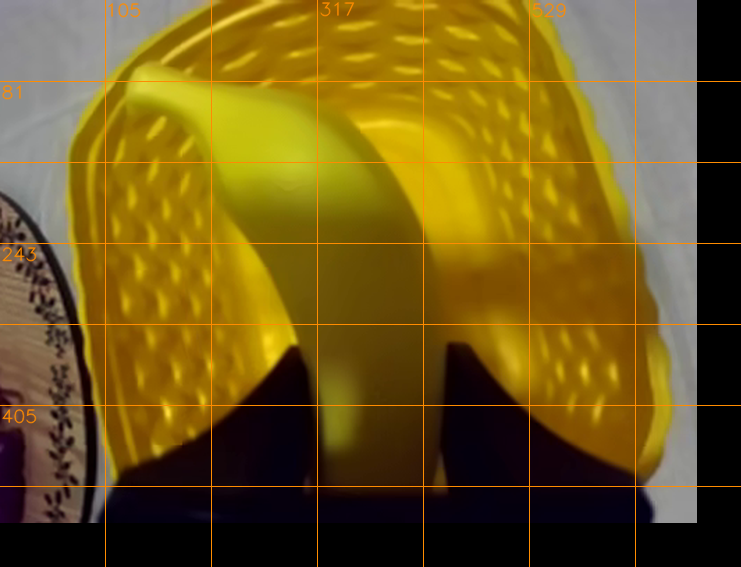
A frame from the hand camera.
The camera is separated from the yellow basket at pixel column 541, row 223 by 8.4 inches.
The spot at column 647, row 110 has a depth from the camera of 10.3 inches.
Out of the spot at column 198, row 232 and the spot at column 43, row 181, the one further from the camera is the spot at column 43, row 181.
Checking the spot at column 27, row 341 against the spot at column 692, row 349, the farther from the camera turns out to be the spot at column 27, row 341.
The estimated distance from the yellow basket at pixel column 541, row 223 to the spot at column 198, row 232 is 6.1 inches.
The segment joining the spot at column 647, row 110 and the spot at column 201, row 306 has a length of 10.1 inches.
